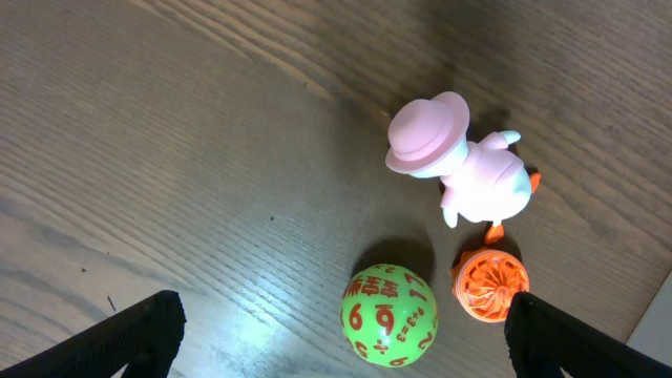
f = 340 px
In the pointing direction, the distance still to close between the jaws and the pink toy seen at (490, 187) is 5.1 in.
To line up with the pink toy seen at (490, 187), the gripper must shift right.
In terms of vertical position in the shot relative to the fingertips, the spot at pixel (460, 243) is further up.
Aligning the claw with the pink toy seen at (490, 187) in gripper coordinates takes 4.0 in right and 1.0 in down.
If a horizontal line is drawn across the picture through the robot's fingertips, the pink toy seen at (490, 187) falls above it.
